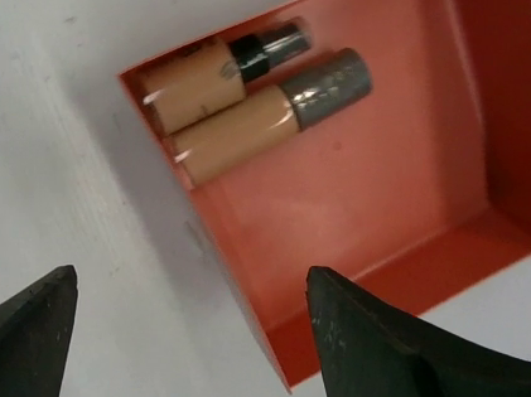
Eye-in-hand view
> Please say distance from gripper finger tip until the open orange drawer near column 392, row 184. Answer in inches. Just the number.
8.1
